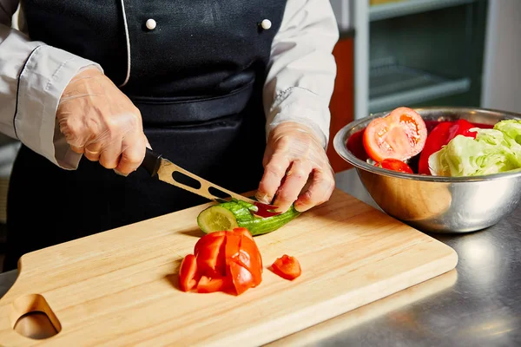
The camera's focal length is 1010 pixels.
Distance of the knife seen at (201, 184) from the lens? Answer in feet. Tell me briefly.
Roughly 4.2 feet.
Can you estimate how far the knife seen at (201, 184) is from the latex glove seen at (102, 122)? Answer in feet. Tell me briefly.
About 0.6 feet, straight-line.
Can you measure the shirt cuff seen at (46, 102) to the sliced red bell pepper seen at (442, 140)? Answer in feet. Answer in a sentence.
My estimate is 1.6 feet.
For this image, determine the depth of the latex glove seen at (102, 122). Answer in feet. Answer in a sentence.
The latex glove seen at (102, 122) sits about 3.8 feet away.
